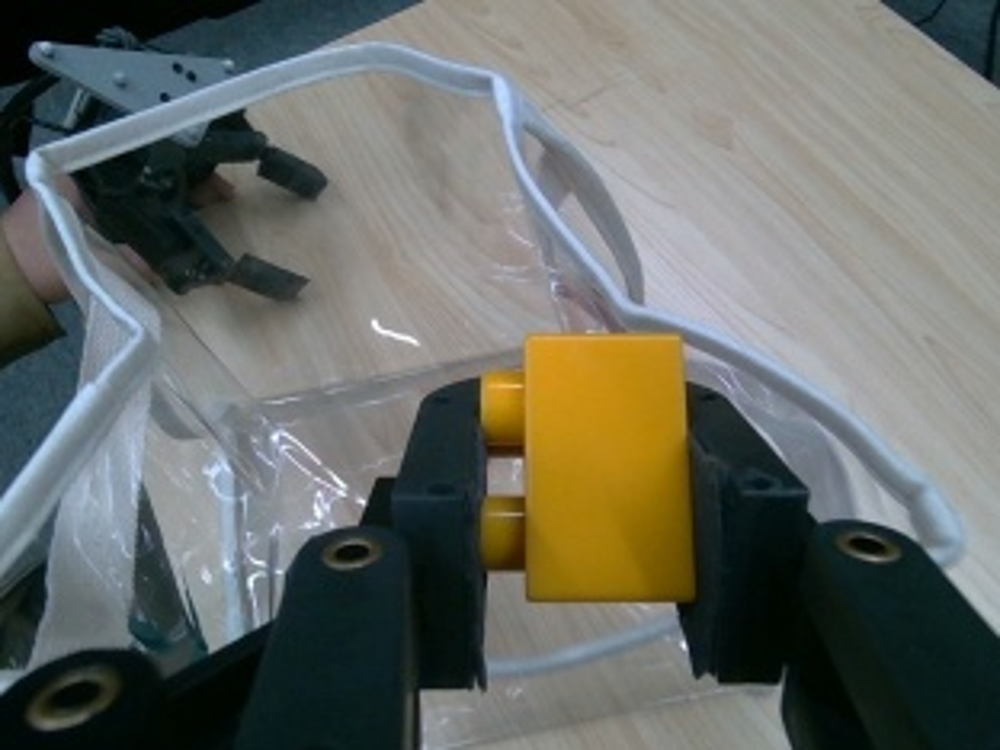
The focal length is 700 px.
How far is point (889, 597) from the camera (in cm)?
6.3
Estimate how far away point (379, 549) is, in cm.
7.1
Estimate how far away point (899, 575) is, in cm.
6.6
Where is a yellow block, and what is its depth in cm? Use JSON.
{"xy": [607, 466], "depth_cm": 9.0}
